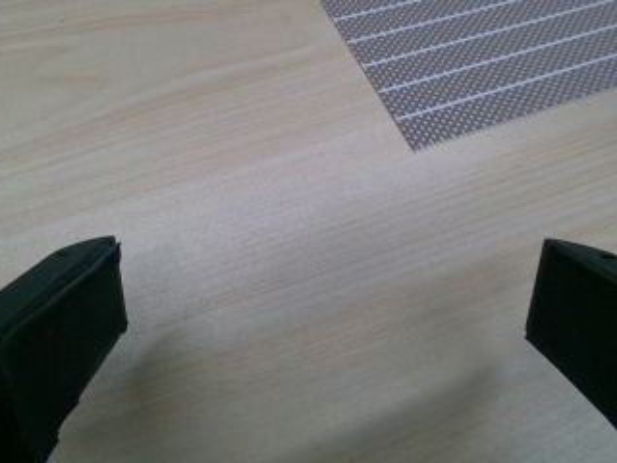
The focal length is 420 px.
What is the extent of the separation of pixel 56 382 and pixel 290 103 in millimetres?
105

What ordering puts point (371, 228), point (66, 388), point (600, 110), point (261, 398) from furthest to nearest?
point (600, 110) > point (371, 228) > point (261, 398) > point (66, 388)

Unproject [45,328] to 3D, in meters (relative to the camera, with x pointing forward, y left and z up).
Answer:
(0.064, 0.042, -0.015)

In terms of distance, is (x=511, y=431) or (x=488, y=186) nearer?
(x=511, y=431)

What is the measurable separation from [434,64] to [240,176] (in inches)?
3.20

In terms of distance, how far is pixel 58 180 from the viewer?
12.2 centimetres

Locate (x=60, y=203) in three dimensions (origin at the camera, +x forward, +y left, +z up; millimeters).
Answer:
(119, 73, 8)

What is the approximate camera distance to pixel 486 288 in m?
0.11

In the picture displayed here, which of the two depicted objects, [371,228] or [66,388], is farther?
[371,228]

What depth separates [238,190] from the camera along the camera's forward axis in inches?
4.87

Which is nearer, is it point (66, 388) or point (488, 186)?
point (66, 388)

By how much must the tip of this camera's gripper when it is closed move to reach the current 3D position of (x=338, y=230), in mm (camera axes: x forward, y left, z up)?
(5, -5, 8)

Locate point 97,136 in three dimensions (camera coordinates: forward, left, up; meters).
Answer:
(0.130, 0.067, 0.030)

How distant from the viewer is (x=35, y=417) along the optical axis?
61 mm

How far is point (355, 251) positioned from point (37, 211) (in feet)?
0.30

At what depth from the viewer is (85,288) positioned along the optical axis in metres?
0.07

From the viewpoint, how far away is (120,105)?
0.445ft

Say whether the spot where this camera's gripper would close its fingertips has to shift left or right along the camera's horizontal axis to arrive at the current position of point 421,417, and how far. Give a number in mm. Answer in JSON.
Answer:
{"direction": "right", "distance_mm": 23}

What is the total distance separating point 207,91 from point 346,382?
0.10 metres

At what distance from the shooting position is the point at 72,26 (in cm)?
15.1

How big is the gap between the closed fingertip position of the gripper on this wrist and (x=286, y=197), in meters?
0.02

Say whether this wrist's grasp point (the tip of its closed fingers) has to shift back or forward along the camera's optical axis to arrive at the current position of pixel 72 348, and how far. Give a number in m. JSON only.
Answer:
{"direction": "back", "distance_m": 0.043}

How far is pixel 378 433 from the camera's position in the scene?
9.7cm

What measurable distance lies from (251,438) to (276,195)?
6.5 cm

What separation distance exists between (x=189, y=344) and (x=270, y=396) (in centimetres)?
2.4

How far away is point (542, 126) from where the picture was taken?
0.458 feet

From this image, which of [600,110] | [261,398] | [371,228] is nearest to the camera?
[261,398]
